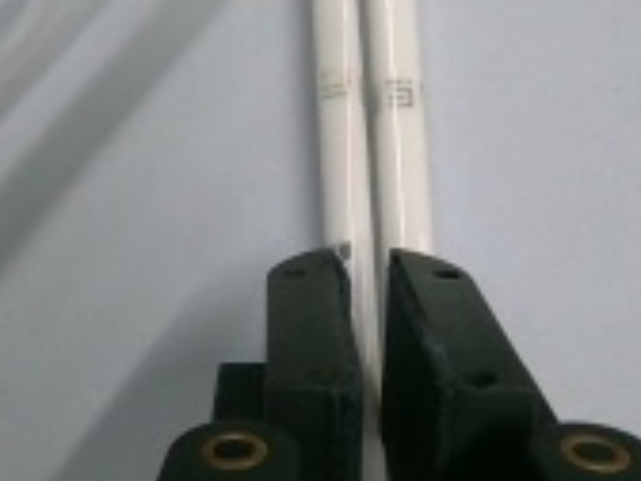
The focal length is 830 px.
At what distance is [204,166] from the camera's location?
132 mm

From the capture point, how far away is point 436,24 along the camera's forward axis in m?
0.15

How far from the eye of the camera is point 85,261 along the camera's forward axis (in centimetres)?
12.4

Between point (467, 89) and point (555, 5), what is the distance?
0.03 metres

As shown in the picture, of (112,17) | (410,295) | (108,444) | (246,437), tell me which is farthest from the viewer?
(112,17)

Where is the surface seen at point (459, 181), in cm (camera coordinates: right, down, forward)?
(2.3, -1.0, 13.6)

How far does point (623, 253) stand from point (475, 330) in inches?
2.39

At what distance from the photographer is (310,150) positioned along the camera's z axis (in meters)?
0.14

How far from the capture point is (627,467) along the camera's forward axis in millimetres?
68

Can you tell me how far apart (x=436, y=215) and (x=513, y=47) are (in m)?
0.04

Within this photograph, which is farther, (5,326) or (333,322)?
(5,326)

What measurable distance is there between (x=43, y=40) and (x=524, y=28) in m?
0.08

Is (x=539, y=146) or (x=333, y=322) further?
(x=539, y=146)

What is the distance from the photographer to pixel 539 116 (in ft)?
0.47

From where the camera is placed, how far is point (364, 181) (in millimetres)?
131

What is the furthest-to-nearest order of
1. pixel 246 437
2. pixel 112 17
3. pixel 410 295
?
pixel 112 17 → pixel 410 295 → pixel 246 437

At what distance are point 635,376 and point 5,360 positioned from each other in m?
0.09

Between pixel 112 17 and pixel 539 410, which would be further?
pixel 112 17

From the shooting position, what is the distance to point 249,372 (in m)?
0.09

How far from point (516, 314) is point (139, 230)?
0.06 m

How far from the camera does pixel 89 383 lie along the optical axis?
0.12 metres

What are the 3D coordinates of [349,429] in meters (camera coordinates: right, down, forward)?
(0.003, 0.018, 0.077)

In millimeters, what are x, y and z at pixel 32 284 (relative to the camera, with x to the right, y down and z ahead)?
(-43, 7, 121)
